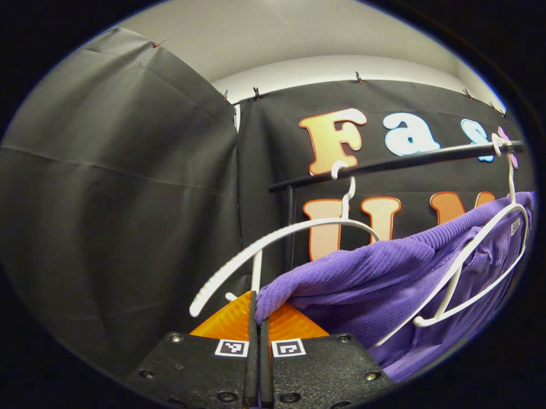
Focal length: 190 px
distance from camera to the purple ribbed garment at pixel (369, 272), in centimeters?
It's 10.5 centimeters away.
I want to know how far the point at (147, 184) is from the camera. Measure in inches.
The depth is 15.1 inches.
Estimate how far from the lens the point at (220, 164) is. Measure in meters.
Roughly 0.714 meters from the viewpoint.
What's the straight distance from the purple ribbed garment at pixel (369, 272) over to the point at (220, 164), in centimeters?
Estimated: 71.3 centimeters.
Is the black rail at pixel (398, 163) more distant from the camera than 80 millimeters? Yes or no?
Yes
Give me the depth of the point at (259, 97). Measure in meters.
I'd estimate 0.844 meters.
